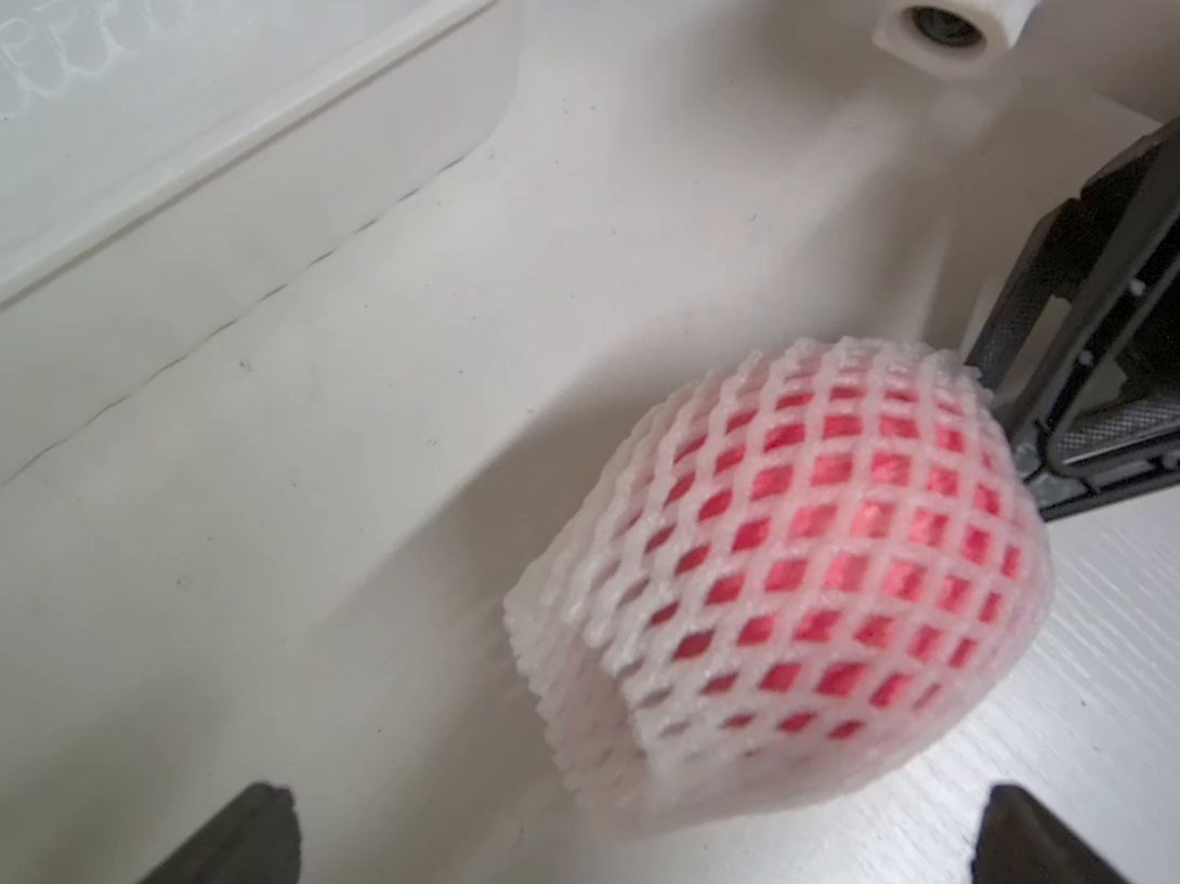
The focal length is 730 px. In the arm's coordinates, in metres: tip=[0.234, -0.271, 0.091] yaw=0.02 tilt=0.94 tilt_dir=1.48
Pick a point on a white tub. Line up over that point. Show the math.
White tub: at (46, 41)
Spot straight below the gripper: (587, 808)
Offset right in the image: about -0.169 m
Offset up in the image: about 0.192 m
Image right, in the arm's axes = (cos(yaw), sin(yaw)) = (cos(0.02), sin(0.02)) = (1.000, 0.020)
Image up, in the arm's axes = (-sin(yaw), cos(yaw)) = (-0.020, 1.000)
Move = offset right * image right + offset up * image up = -0.169 * (1.000, 0.020) + 0.192 * (-0.020, 1.000) = (-0.173, 0.189) m
New position = tip + move = (0.234, -0.271) + (-0.173, 0.189) = (0.061, -0.082) m
Length of the move = sqrt((-0.173)^2 + 0.189^2) = 0.256 m
Lined up already (within 0.02 m)? 0.256 >= 0.02, so no
